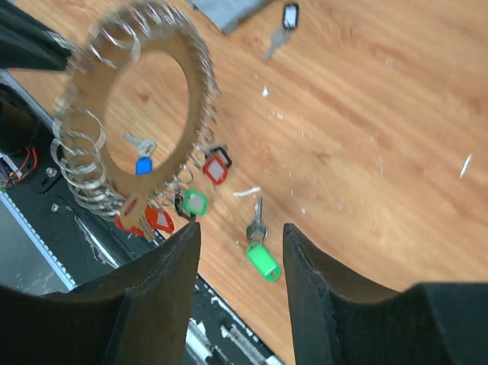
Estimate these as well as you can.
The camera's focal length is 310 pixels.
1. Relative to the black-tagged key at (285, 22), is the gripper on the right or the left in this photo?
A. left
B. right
A. left
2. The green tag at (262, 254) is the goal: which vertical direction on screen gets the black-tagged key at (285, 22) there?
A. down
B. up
A. down
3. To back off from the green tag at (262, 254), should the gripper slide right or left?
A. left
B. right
A. left
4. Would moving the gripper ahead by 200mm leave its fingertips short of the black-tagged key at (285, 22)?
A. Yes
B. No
A. Yes
